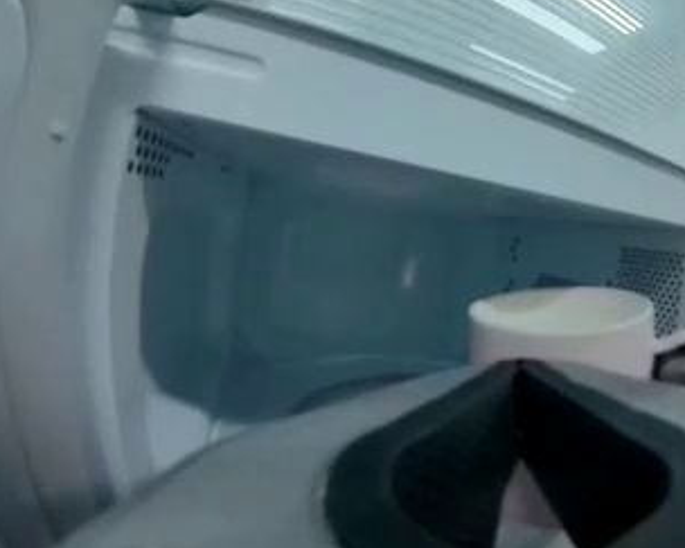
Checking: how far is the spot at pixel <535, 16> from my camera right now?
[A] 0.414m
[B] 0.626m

A

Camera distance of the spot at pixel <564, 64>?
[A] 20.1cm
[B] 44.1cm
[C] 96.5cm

B

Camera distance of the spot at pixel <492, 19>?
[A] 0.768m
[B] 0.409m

B

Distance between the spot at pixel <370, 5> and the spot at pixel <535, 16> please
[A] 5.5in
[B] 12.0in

B

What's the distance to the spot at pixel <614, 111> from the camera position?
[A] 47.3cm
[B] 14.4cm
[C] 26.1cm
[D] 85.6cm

A

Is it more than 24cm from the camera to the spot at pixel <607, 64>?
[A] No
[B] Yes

B

